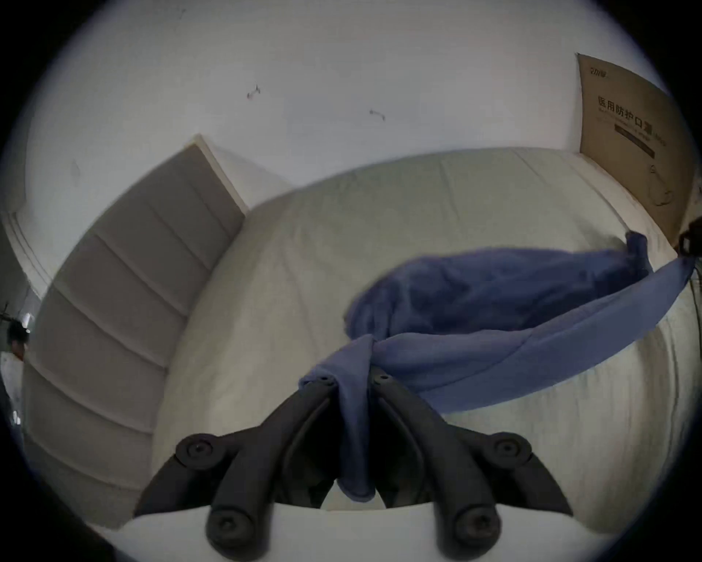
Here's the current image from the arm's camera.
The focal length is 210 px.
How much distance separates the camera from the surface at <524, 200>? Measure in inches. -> 12.4 in or so.
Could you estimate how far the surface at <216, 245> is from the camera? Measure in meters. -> 0.566 m from the camera.
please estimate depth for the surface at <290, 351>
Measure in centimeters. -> Estimated at 27.8 cm.
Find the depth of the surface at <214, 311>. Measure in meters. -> 0.402 m from the camera.
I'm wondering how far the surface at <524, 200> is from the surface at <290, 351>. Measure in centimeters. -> It comes to 52.8 cm.
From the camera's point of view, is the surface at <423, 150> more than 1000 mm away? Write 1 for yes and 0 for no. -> 0
